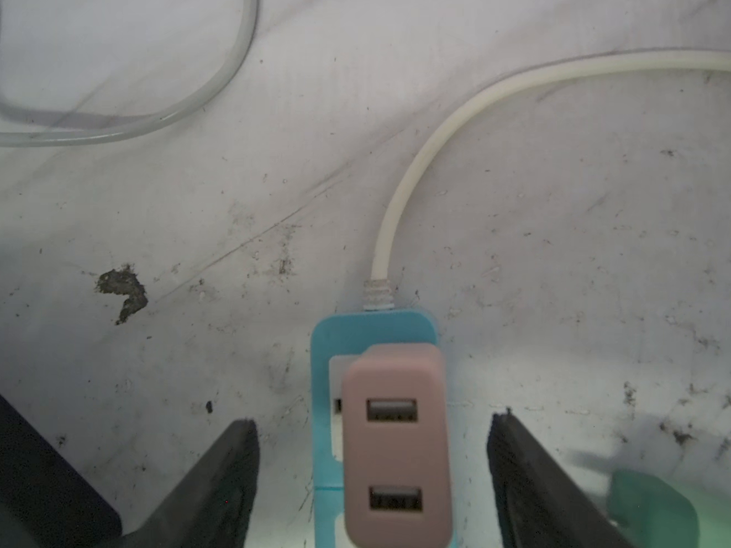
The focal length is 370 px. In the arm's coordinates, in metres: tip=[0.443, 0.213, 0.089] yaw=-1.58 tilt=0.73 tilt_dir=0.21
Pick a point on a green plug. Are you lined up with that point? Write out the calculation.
Green plug: pixel (695, 516)
Going straight down, the gripper lands at: (365, 435)
Error right in the image ~ 0.096 m
Error up in the image ~ -0.030 m
Image right, in the arm's axes = (cos(yaw), sin(yaw)) = (cos(-1.58), sin(-1.58)) = (-0.009, -1.000)
Image up, in the arm's axes = (-sin(yaw), cos(yaw)) = (1.000, -0.009)
Move = error right * image right + error up * image up = 0.096 * (-0.009, -1.000) + (-0.030) * (1.000, -0.009) = (-0.031, -0.096) m
Goal = tip + move = (0.443, 0.213) + (-0.031, -0.096) = (0.412, 0.117) m
Length of the move = sqrt((-0.031)**2 + (-0.096)**2) = 0.101 m
Lined up (within 0.02 m)? 0.101 >= 0.02, so no
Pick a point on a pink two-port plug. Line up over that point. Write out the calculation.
Pink two-port plug: pixel (396, 448)
Going straight down, the gripper lands at: (365, 435)
Error right in the image ~ 0.008 m
Error up in the image ~ -0.001 m
Image right, in the arm's axes = (cos(yaw), sin(yaw)) = (cos(-1.58), sin(-1.58)) = (-0.009, -1.000)
Image up, in the arm's axes = (-sin(yaw), cos(yaw)) = (1.000, -0.009)
Move = error right * image right + error up * image up = 0.008 * (-0.009, -1.000) + (-0.001) * (1.000, -0.009) = (-0.001, -0.008) m
Goal = tip + move = (0.443, 0.213) + (-0.001, -0.008) = (0.442, 0.205) m
Length of the move = sqrt((-0.001)**2 + (-0.008)**2) = 0.008 m
Lined up before the move (within 0.02 m)? 0.008 < 0.02, so yes
